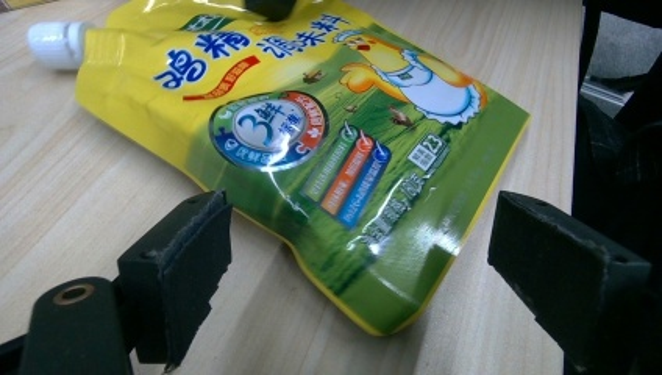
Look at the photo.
### Determine whether the point at (608, 147) is positioned farther from the camera than the point at (375, 92). Return a boolean.
true

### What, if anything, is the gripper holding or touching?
Nothing that can be clearly seen.

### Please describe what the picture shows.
The picture shows a yellow and green pouch with a white cap, Chinese text and a cartoon chicken lying on a light wooden surface, with the open black jaws of a gripper in the foreground.

### What is the distance between the camera and the point at (437, 325) in centimeters?
approx. 12.1 cm

### Of the two, the point at (383, 221) and the point at (441, 16), which is closest to the camera?
the point at (383, 221)

### What depth would a depth sensor at the camera report for the white cap at (55, 42) in centimeters?
approx. 14.6 cm

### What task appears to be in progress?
The gripper appears to be positioned to pick up the item lying on the table.

